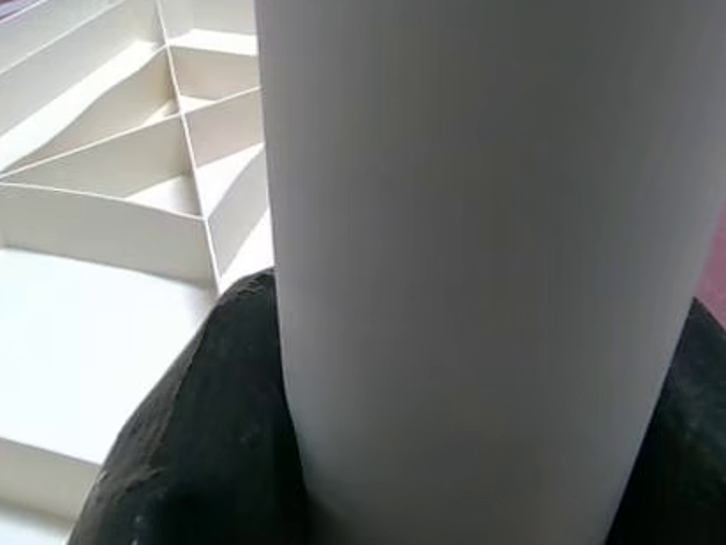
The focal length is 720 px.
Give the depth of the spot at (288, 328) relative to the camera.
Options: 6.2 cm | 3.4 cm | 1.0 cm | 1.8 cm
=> 6.2 cm
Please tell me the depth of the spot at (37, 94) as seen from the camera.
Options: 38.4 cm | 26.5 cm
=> 38.4 cm
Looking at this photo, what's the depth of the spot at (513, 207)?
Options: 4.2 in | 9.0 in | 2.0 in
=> 2.0 in
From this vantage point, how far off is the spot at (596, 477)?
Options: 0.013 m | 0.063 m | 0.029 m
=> 0.063 m
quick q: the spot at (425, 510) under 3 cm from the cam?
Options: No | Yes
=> No
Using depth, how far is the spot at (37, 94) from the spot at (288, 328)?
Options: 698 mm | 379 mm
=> 379 mm
